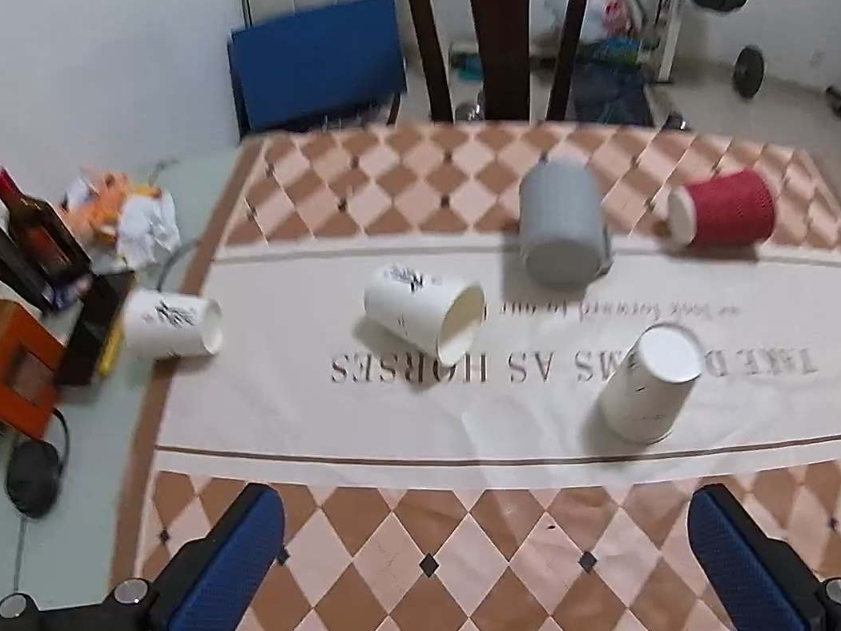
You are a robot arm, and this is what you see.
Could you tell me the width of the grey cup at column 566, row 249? 7.8 cm
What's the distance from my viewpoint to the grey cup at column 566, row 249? 42.3 cm
